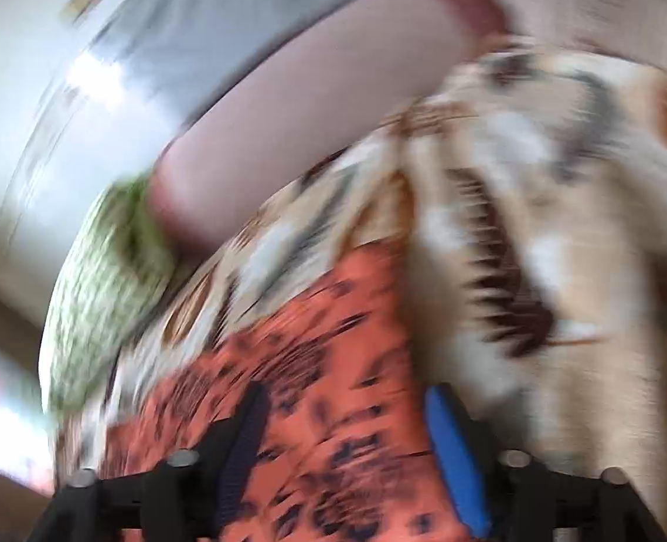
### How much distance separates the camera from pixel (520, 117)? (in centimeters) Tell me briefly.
The range from the camera to pixel (520, 117) is 33.2 centimeters.

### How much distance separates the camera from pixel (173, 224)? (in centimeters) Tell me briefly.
The z-distance from the camera to pixel (173, 224) is 67.1 centimeters.

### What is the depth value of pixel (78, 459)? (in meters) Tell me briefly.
The z-distance from the camera to pixel (78, 459) is 0.534 meters.

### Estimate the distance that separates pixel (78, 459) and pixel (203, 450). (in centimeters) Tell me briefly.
Measured in 3D, the distance from pixel (78, 459) to pixel (203, 450) is 75.5 centimeters.

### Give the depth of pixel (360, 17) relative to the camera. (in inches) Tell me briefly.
In this image, the depth of pixel (360, 17) is roughly 20.7 inches.

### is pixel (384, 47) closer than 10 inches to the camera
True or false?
false

